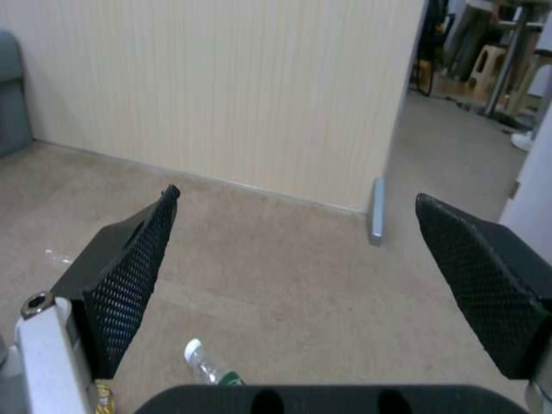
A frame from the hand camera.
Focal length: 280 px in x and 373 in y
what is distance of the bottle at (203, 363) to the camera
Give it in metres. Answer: 0.487
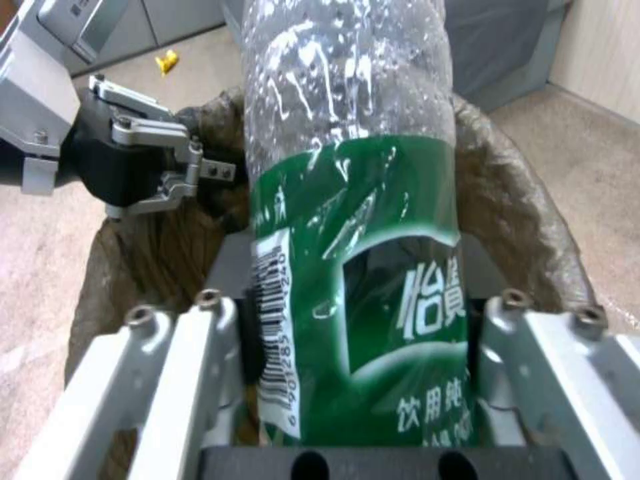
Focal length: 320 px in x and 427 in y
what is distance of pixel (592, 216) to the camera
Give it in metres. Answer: 0.637
